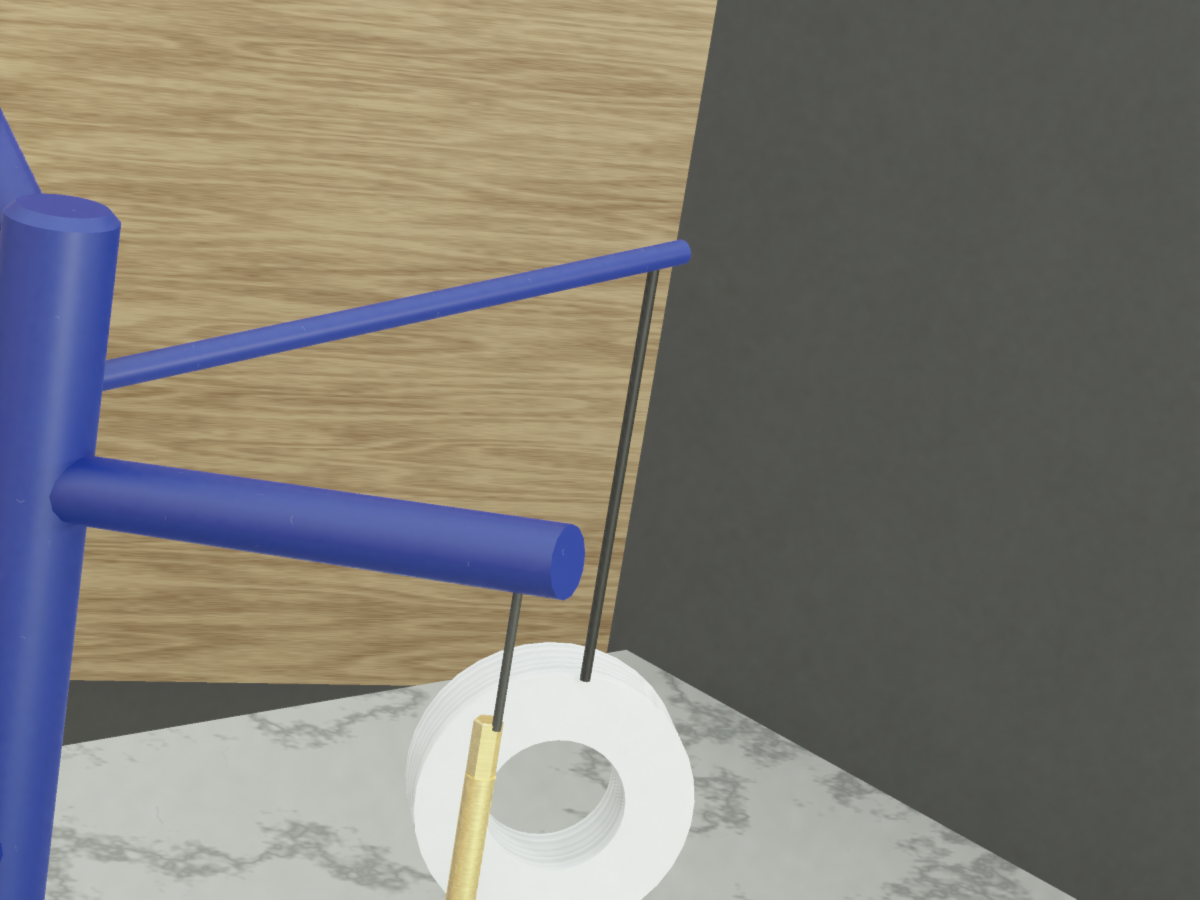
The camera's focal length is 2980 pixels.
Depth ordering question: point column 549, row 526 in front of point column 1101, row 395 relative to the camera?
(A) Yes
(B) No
A
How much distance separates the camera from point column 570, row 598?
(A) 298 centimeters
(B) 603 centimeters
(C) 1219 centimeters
A
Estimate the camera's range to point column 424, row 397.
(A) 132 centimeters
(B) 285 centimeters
B
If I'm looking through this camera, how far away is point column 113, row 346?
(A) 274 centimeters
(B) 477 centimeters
A
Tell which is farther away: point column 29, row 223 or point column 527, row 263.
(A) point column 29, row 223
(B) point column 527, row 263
B
